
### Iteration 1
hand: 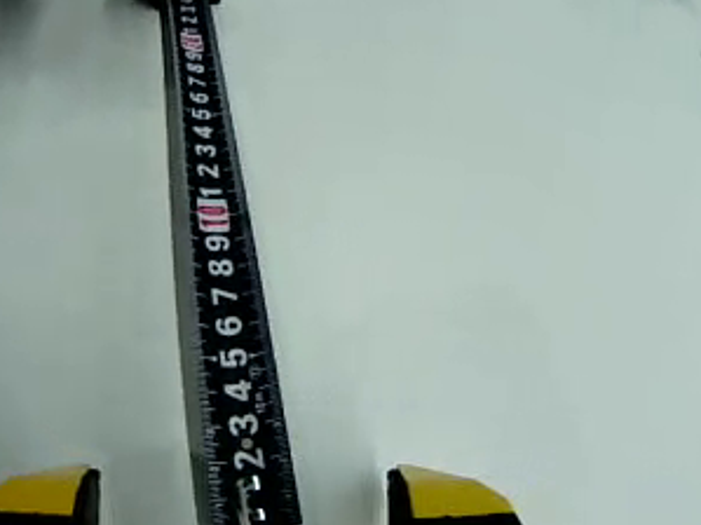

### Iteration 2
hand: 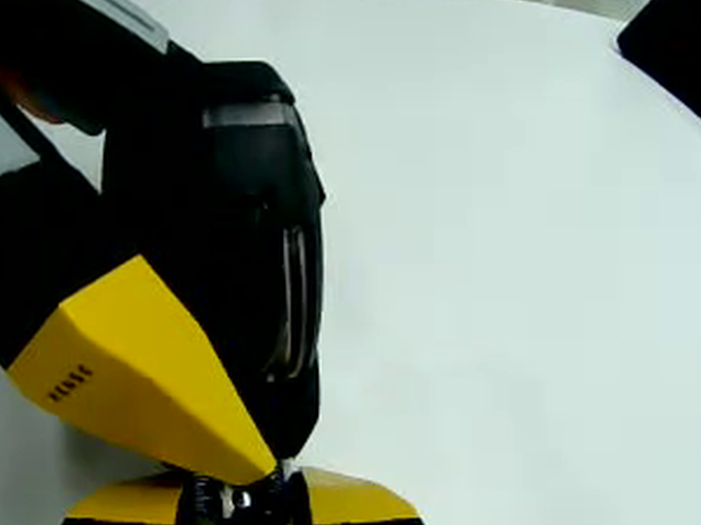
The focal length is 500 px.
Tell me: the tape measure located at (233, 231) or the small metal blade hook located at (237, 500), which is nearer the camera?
The tape measure is closer to the camera.

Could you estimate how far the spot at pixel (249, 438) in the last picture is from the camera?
Its depth is about 8.7 cm.

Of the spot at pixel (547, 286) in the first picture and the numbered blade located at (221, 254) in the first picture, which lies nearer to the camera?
The closer one is the numbered blade located at (221, 254) in the first picture.

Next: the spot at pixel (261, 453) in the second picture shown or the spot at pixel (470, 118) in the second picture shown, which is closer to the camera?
The spot at pixel (261, 453) in the second picture shown, by the look of it.

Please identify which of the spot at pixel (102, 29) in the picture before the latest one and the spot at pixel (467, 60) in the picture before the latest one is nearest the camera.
Closer: the spot at pixel (102, 29) in the picture before the latest one

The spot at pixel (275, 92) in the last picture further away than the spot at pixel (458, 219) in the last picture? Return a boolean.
False

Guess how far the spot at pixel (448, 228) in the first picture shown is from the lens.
That's 19.1 cm.

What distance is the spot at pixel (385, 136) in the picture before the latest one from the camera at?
20.7 cm from the camera.

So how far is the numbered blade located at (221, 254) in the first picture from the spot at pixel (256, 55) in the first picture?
approx 11.6 cm

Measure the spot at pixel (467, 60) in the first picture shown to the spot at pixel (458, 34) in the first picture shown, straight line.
They're about 2.3 cm apart.

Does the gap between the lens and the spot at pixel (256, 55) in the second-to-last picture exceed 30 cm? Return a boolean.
False

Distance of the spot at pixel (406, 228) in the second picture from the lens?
Around 20.1 cm.

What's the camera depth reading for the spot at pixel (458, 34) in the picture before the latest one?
Depth: 25.8 cm.

